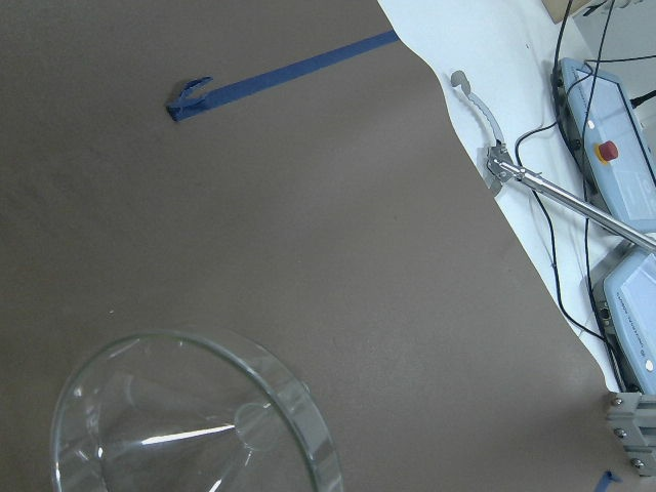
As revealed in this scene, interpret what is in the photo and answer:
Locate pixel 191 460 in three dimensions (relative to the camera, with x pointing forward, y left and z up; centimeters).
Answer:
(21.5, 6.2, -9.6)

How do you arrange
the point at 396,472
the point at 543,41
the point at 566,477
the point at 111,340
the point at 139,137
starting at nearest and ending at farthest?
1. the point at 111,340
2. the point at 139,137
3. the point at 396,472
4. the point at 566,477
5. the point at 543,41

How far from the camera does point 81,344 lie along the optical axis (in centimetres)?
20.5

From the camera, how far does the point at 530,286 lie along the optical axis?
395 millimetres

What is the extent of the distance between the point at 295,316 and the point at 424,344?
0.323 ft

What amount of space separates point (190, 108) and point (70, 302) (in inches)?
4.83

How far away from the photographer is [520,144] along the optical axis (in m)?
0.647

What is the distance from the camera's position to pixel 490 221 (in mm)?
389

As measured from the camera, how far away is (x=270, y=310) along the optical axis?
0.259 metres

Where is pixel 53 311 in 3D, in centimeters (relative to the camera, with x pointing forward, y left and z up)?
(20.3, 11.7, -2.7)

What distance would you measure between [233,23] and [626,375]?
0.632 meters

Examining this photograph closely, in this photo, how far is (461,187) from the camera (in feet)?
1.246

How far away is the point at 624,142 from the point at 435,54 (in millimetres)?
400

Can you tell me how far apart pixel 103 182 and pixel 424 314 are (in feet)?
0.693

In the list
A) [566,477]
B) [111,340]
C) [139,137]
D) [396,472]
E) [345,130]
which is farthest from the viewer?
[566,477]

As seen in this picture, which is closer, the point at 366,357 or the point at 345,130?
the point at 366,357

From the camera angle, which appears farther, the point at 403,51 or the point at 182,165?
the point at 403,51

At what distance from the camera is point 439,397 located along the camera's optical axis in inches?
12.17

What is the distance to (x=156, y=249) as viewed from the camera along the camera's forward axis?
9.22 inches

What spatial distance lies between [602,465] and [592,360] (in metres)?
0.085

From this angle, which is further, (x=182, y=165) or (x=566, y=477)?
(x=566, y=477)

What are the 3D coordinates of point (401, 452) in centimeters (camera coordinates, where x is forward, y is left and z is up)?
(28.1, -4.3, -12.1)

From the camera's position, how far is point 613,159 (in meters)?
0.733
